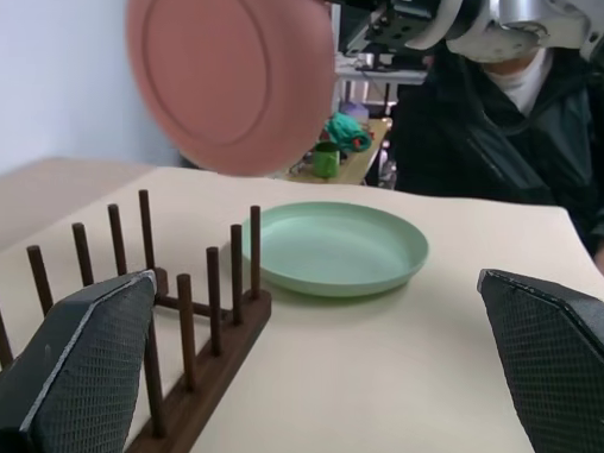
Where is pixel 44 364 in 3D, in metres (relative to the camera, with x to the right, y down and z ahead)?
(-0.035, 0.019, 0.061)

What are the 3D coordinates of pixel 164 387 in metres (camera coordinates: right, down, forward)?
(-0.090, 0.105, 0.298)

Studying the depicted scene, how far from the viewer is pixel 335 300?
405 millimetres

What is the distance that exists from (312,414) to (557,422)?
226 mm

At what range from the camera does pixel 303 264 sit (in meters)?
0.466

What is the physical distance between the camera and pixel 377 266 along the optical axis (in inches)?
18.23

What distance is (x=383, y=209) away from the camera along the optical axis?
611mm

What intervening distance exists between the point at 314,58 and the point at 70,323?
269mm

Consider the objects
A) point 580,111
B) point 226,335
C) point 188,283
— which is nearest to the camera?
point 188,283

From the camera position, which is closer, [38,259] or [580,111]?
[38,259]

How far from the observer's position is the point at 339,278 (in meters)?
0.440

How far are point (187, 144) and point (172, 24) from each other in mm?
88

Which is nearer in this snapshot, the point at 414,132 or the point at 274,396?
the point at 274,396

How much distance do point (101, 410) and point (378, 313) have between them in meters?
0.333

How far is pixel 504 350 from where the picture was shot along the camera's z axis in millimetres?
95

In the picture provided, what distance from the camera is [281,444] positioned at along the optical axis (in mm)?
262

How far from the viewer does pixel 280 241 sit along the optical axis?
0.515 m

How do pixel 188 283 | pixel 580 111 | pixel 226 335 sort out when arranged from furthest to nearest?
1. pixel 580 111
2. pixel 226 335
3. pixel 188 283

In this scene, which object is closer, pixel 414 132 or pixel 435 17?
pixel 435 17

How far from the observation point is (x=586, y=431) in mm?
70

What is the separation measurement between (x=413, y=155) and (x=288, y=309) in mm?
646

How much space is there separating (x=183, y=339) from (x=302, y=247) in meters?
0.249

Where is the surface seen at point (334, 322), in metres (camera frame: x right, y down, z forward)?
(0.026, 0.078, 0.375)
